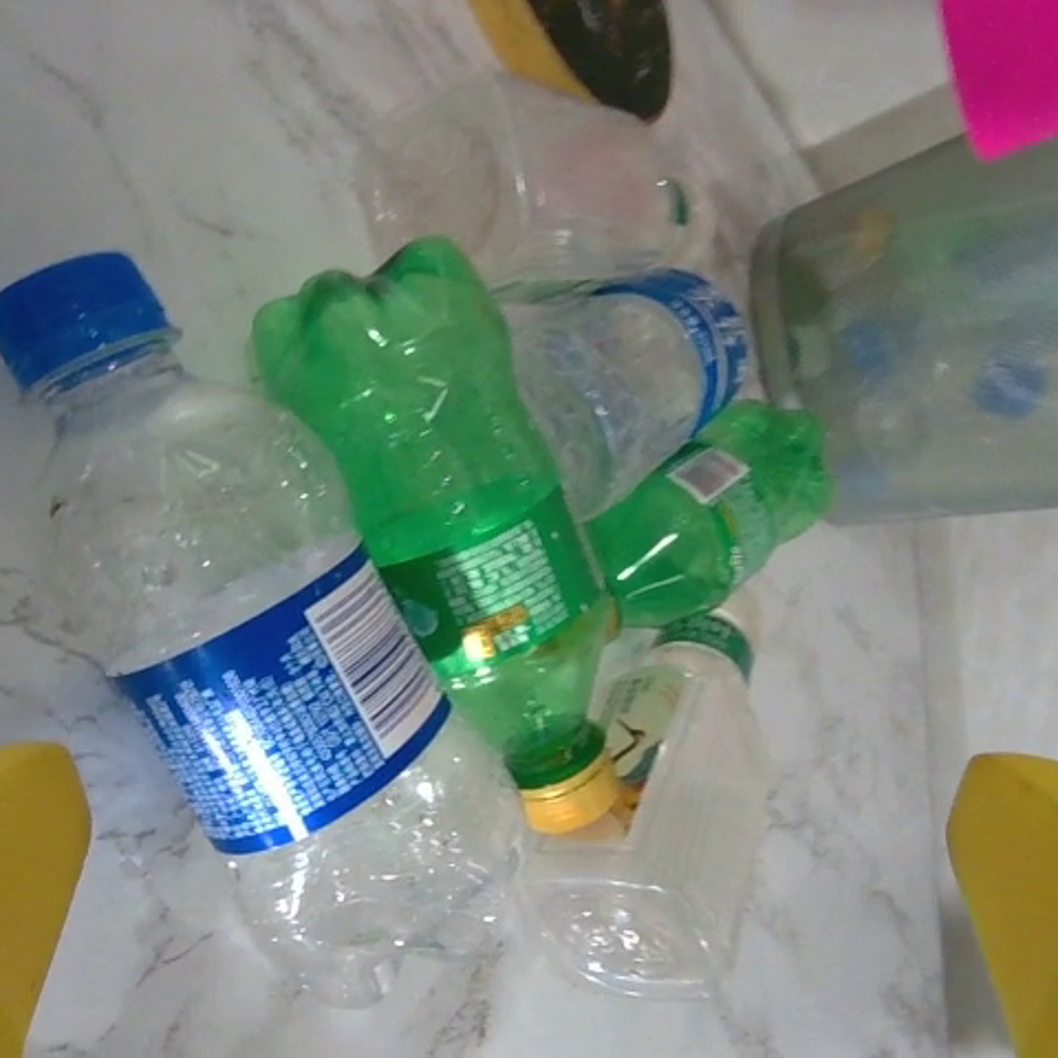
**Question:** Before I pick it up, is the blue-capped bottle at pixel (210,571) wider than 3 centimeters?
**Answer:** Yes.

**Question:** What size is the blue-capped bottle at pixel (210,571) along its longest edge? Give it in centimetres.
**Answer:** 14.9 centimeters.

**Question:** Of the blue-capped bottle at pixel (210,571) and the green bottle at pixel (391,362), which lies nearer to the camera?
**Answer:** The blue-capped bottle.

